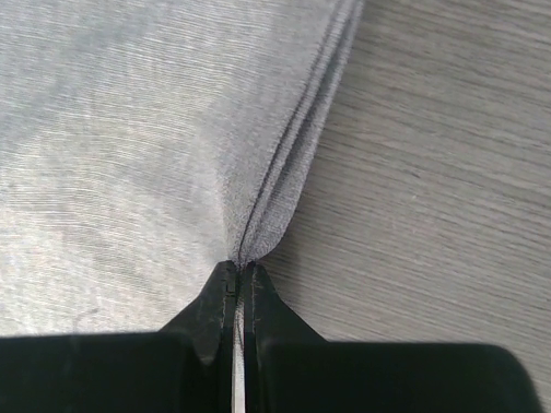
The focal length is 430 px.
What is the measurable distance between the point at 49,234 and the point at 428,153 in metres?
0.161

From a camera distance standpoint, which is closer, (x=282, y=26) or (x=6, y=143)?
(x=282, y=26)

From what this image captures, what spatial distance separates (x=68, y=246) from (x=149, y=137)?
6.5cm

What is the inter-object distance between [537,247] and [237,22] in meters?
0.139

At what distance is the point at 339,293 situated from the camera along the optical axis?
18.3 cm

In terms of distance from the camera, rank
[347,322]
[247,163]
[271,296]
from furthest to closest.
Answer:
[347,322]
[247,163]
[271,296]

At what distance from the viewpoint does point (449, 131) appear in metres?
0.156

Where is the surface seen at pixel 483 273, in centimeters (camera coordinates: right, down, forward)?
(8.3, 2.7, 17.3)

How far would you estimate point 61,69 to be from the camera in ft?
0.522

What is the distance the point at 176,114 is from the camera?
162 mm

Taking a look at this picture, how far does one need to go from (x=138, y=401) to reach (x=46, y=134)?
166 millimetres

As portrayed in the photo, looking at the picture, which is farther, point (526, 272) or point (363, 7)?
point (526, 272)

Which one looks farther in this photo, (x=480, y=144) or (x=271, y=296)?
(x=480, y=144)

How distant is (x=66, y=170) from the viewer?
17.3 cm

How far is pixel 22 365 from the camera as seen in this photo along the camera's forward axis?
0.104ft

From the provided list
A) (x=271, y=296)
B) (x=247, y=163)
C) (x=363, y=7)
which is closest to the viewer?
(x=271, y=296)

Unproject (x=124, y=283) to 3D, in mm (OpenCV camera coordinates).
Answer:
(-69, 35, 189)

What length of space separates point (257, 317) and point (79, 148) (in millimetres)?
117

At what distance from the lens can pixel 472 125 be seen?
0.508 ft

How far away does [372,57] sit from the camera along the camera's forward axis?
15.1 cm

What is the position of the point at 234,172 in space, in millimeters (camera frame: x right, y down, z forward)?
(-16, -13, 167)

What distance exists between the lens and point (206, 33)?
152 millimetres

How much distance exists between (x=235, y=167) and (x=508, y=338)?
13.4 cm
